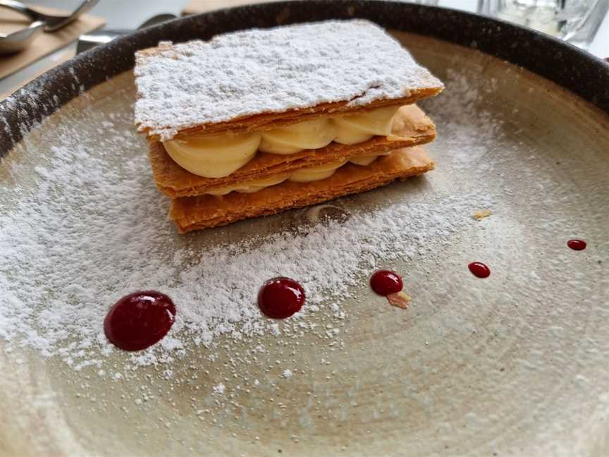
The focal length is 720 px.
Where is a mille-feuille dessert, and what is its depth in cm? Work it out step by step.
Position in the image: (279, 118)
Opposite edges: (139, 130), (442, 88)
Apparent size = sqrt((442 - 139)^2 + (130 - 88)^2) = 306 px
Physical size: about 10.0 cm
Distance = focal length * physical size / apparent size = 720 * 10.0 / 306 = 23.5 cm
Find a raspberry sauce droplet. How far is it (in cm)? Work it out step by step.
Position in the image: (139, 320)
Opposite edges: (106, 336), (173, 303)
Apparent size = sqrt((173 - 106)^2 + (336 - 303)^2) = 75 px
Physical size: about 2.2 cm
Distance = focal length * physical size / apparent size = 720 * 2.2 / 75 = 21.1 cm
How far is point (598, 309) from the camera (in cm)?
20.6
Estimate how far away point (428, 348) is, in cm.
20.4
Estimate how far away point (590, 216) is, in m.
0.228
